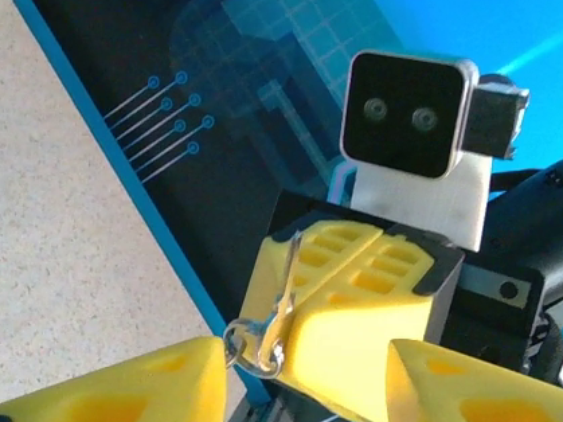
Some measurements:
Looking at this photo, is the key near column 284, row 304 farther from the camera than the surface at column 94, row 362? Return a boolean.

false

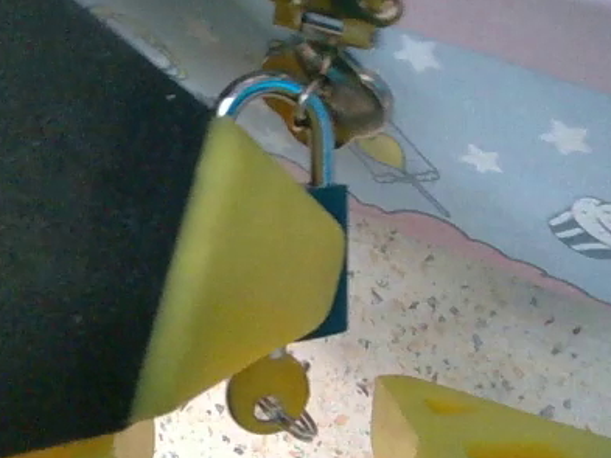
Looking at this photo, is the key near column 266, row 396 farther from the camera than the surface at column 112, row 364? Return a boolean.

true

